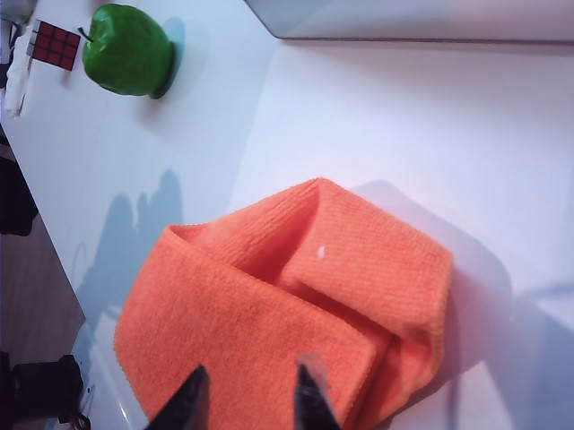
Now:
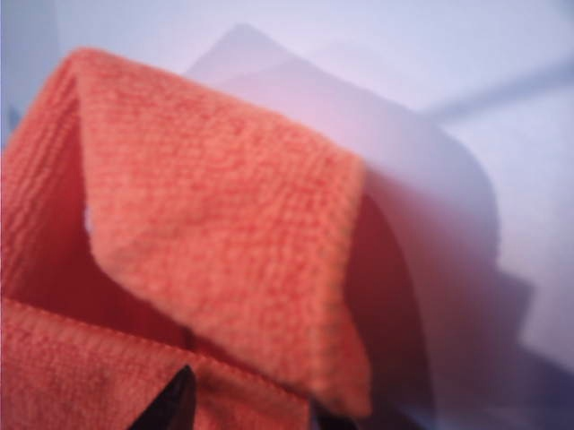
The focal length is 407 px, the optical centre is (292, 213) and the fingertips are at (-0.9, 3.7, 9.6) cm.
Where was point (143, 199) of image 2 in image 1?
[361, 247]
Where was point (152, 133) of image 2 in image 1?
[363, 221]
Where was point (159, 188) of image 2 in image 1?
[368, 244]
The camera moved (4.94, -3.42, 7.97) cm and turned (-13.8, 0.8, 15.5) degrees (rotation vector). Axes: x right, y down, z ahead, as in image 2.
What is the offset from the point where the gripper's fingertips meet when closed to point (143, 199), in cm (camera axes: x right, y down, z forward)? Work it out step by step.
In image 1: (361, 247)
Lens distortion: small
With the camera's turn undone = (361, 247) rotated by (13.8, -0.8, -15.5) degrees = (349, 130)
Shift in x = 349 - 143 = 206 px
Pixels from centre = 349 - 292 = 57 px
Depth = (focal length * move right - pixels from centre * move ahead) / shift = (407 * 4.94 - 57 * 7.97) / 206 = (2010.58 - 454.29) / 206 = 1556.29 / 206 = 7.6 cm
Right of the camera = (x - centre x) * depth / focal length = (143 - 292) * 7.6 / 407 = -2.8 cm
Down from the camera = (y - centre y) * depth / focal length = (199 - 213) * 7.6 / 407 = -0.3 cm
From the fingertips = (right, down, depth) - fingertips = (-2.8, -0.3, 7.6) - (-0.9, 3.7, 9.6) = (-1.9, -4.0, -2.0) cm
Between the fingers? no
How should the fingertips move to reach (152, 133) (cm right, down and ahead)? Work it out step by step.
In image 1: (363, 221)
Lens distortion: small
With the camera's turn undone = (363, 221) rotated by (13.8, -0.8, -15.5) degrees = (345, 103)
Shift in x = 345 - 152 = 193 px
Pixels from centre = 345 - 292 = 53 px
Depth = (focal length * move right - pixels from centre * move ahead) / shift = (407 * 4.94 - 53 * 7.97) / 193 = (2010.58 - 422.41) / 193 = 1588.17 / 193 = 8.2 cm
Right of the camera = (x - centre x) * depth / focal length = (152 - 292) * 8.2 / 407 = -2.8 cm
Down from the camera = (y - centre y) * depth / focal length = (133 - 213) * 8.2 / 407 = -1.6 cm
From the fingertips = (right, down, depth) - fingertips = (-2.8, -1.6, 8.2) - (-0.9, 3.7, 9.6) = (-1.9, -5.3, -1.4) cm
Between the fingers? no
